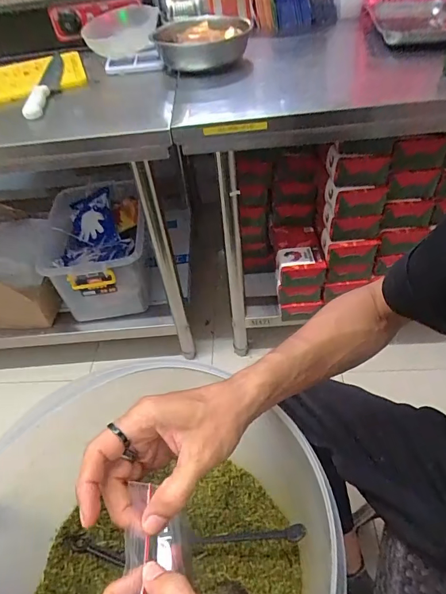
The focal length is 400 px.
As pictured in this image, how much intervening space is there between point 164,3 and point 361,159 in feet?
2.118

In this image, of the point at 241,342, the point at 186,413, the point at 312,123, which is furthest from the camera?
the point at 241,342

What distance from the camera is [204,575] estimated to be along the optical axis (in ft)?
1.438

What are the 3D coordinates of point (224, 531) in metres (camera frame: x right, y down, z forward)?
(0.002, 0.267, 0.458)

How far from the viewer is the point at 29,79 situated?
94.9 centimetres

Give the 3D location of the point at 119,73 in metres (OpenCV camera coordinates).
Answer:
(-0.239, -0.514, 0.926)

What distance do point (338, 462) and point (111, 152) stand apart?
636mm

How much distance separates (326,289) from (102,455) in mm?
888

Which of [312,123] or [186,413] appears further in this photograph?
[312,123]

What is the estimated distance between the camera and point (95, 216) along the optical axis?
1.244 meters

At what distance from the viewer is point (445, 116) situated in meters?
0.695

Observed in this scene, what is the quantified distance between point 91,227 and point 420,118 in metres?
0.925

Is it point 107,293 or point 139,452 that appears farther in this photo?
point 107,293

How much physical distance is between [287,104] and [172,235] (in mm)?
707

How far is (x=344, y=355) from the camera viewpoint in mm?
373

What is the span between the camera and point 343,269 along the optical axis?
3.318 ft

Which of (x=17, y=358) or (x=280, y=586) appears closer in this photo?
(x=280, y=586)

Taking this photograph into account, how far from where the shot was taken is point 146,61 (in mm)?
907

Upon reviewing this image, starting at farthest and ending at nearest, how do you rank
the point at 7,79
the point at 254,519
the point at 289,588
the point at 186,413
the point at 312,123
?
the point at 7,79
the point at 312,123
the point at 254,519
the point at 289,588
the point at 186,413

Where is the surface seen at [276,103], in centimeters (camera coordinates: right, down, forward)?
(12.1, -44.1, 91.5)

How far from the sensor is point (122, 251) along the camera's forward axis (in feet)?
3.875

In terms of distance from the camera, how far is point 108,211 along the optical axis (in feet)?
4.165

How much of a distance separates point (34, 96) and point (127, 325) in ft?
2.062
